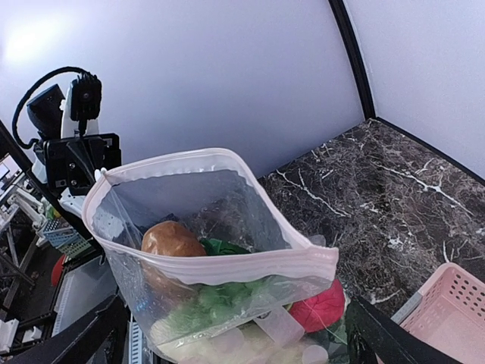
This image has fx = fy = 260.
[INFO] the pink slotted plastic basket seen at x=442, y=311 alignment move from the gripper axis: Right 30 cm; down 20 cm.
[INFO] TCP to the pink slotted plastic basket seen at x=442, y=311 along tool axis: 10 cm.
